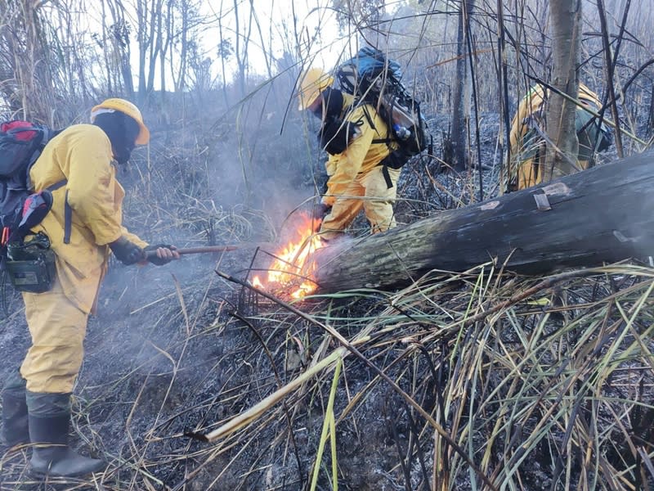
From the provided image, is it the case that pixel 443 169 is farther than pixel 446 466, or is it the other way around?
pixel 443 169

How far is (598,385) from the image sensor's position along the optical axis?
0.92 meters

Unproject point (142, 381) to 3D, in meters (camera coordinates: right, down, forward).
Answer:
(-1.24, 0.91, 2.65)

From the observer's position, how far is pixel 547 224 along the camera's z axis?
1.32 metres

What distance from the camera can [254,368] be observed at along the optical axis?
233cm

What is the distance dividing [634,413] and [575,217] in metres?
0.67

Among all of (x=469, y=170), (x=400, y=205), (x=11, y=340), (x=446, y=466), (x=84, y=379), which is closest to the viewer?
(x=446, y=466)

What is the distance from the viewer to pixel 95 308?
8.18 feet

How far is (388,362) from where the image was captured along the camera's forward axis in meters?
1.91

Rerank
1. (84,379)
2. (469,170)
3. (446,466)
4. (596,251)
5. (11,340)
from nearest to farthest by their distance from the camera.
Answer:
(446,466), (596,251), (469,170), (84,379), (11,340)

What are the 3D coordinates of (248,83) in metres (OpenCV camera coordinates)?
(-2.17, -4.51, 10.95)

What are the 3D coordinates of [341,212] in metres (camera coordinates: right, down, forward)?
(0.14, -0.33, 3.98)

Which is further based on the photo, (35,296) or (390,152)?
(390,152)

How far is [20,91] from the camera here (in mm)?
4148

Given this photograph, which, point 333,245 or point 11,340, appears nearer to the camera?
point 333,245

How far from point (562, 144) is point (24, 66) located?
5059mm

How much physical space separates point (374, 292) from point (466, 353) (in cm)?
89

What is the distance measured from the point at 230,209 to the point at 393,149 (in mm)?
2628

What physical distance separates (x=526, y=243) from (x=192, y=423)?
201 centimetres

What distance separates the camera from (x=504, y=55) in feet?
4.89

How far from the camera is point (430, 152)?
3.91 metres

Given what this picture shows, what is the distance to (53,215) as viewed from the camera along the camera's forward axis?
228cm

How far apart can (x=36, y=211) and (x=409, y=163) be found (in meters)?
3.85
